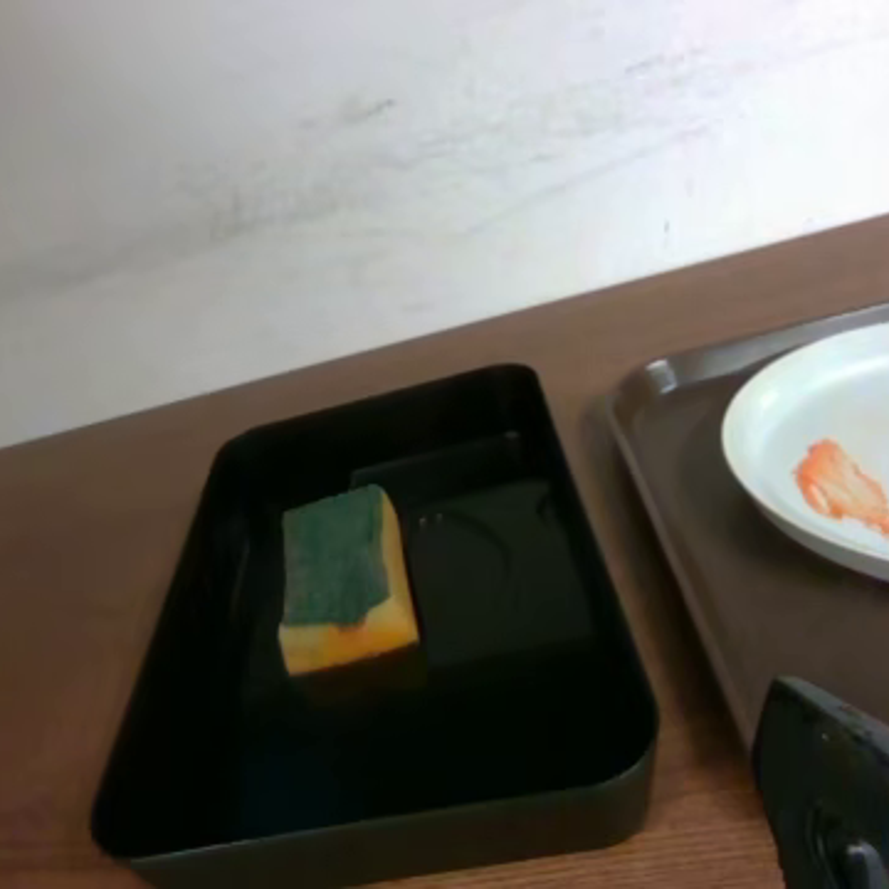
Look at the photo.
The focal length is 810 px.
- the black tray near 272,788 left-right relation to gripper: left
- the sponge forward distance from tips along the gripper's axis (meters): 0.195
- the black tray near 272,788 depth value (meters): 0.305
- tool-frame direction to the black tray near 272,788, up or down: down
